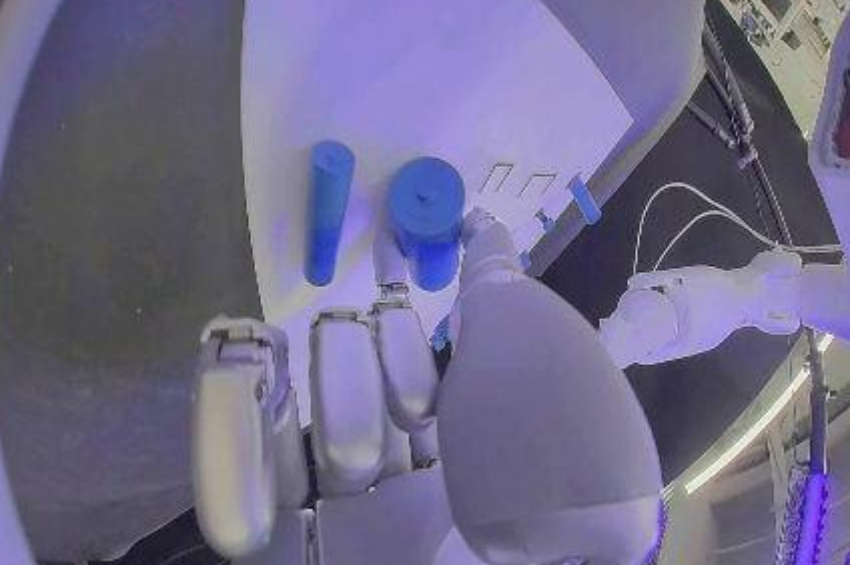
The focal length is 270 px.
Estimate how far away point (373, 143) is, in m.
0.090
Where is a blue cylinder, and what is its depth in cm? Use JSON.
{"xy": [333, 165], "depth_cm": 7.3}
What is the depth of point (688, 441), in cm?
80.0
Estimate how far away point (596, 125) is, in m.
0.201
